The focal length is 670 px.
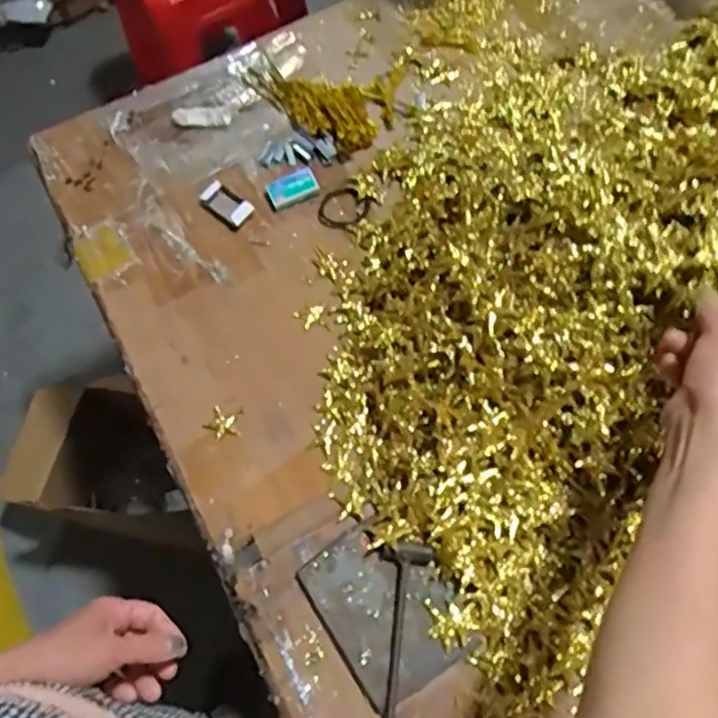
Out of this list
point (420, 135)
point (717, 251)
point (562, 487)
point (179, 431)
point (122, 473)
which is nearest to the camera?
point (717, 251)

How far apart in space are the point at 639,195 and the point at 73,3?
1.817 m

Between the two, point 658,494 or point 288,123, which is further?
point 288,123

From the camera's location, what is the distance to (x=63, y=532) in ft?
4.275

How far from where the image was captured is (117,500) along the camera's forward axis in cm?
126.2

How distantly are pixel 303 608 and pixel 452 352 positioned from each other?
0.247 m

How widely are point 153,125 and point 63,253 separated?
0.183 meters

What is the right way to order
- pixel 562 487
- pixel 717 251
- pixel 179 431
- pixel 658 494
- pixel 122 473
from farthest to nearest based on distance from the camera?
pixel 122 473 > pixel 179 431 > pixel 562 487 > pixel 717 251 > pixel 658 494

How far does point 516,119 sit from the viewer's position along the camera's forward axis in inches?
29.40

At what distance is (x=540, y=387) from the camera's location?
0.535 meters

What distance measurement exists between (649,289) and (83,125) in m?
0.643

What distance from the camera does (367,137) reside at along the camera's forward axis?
2.421ft

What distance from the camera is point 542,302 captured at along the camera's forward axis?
52.4 cm

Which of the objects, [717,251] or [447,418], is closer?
[717,251]

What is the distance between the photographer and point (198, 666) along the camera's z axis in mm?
1305

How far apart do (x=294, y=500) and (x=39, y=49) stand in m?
1.793

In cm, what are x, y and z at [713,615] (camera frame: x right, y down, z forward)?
(17.1, 12.4, 32.6)

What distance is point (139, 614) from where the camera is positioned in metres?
0.504

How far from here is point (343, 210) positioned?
0.714 meters

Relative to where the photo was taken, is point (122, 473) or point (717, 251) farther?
point (122, 473)

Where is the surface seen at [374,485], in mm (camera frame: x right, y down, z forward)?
(14, 112, 595)

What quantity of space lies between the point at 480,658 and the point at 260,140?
569 millimetres

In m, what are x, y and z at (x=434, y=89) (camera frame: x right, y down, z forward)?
(0.085, -0.307, 0.765)
